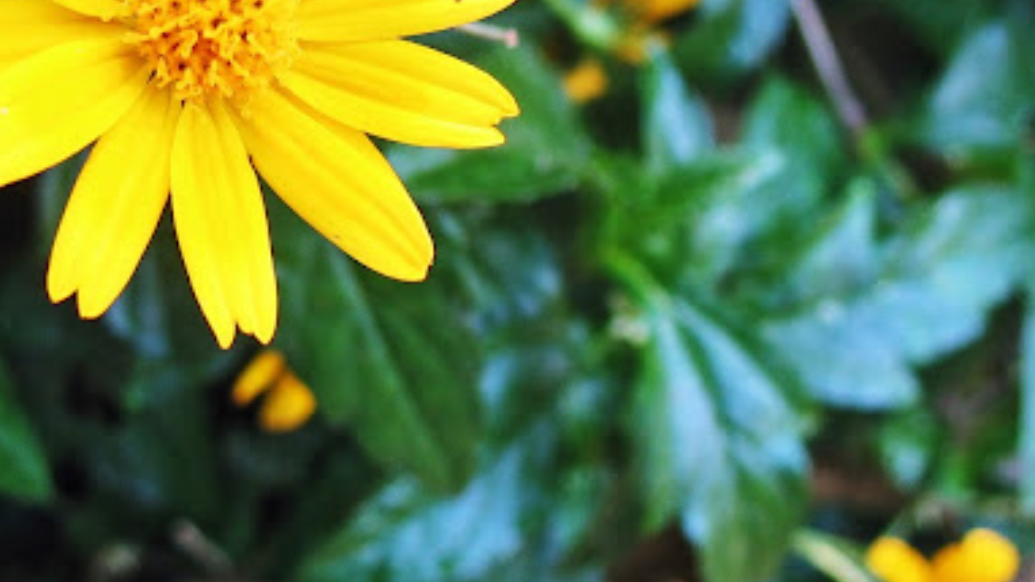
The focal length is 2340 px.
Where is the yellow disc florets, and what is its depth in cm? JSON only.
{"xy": [212, 17], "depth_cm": 11.2}
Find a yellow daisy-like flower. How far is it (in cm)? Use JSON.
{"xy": [209, 25], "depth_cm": 11.2}
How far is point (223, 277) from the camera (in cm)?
10.8
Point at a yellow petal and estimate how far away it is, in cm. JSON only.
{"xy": [223, 226], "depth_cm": 10.9}
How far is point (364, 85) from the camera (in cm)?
11.1
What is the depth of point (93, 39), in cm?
11.1
